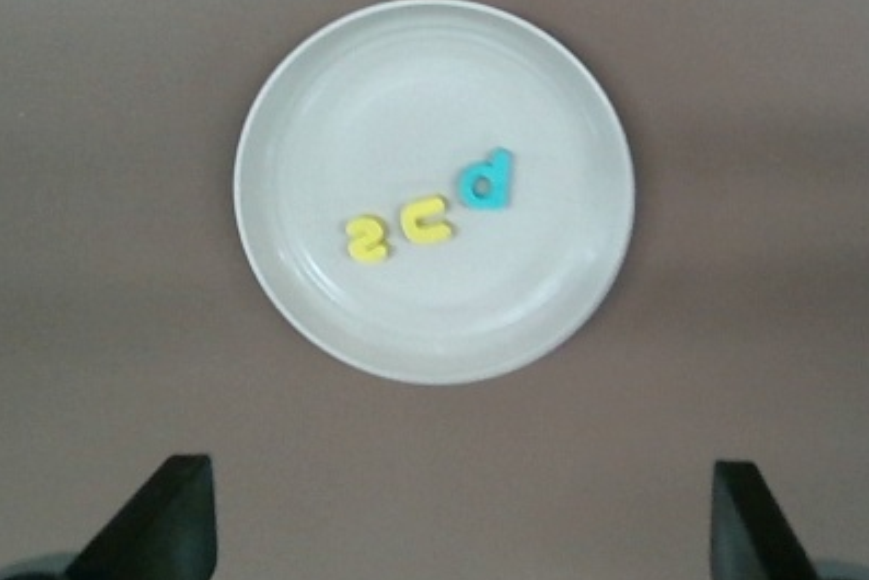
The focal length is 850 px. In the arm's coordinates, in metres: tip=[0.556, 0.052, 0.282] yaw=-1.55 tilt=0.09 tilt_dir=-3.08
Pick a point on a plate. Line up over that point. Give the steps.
Plate: at (436, 163)
Where the gripper would land: (497, 176)
Gap right in the picture: about -0.031 m
Gap up in the picture: about 0.007 m
Picture right, in the arm's axes = (cos(yaw), sin(yaw)) = (cos(-1.55), sin(-1.55)) = (0.021, -1.000)
Picture up, in the arm's axes = (-sin(yaw), cos(yaw)) = (1.000, 0.021)
Move = gap right * picture right + gap up * picture up = -0.031 * (0.021, -1.000) + 0.007 * (1.000, 0.021) = (0.006, 0.031) m
Goal = tip + move = (0.556, 0.052) + (0.006, 0.031) = (0.562, 0.083) m
Distance to move = sqrt(0.006^2 + 0.031^2) = 0.032 m
Lined up already (within 0.02 m)? 0.032 >= 0.02, so no
